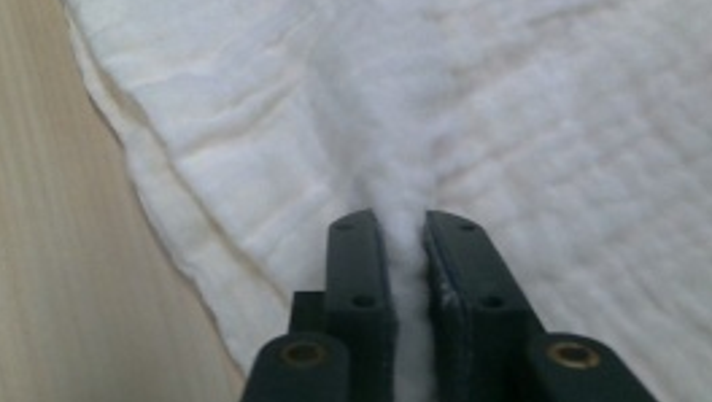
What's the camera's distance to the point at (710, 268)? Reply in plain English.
Along the camera's viewing axis, the point at (710, 268) is 11.2 cm out.
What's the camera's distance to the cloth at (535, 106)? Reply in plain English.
Along the camera's viewing axis, the cloth at (535, 106) is 13.0 cm out.
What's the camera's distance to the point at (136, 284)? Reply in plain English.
Along the camera's viewing axis, the point at (136, 284) is 11.8 cm out.
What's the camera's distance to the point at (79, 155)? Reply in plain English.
Along the camera's viewing axis, the point at (79, 155) is 13.3 cm out.
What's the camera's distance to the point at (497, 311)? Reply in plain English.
Along the camera's viewing axis, the point at (497, 311) is 7.2 cm out.
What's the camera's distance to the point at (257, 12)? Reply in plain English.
Along the camera's viewing axis, the point at (257, 12) is 14.3 cm out.
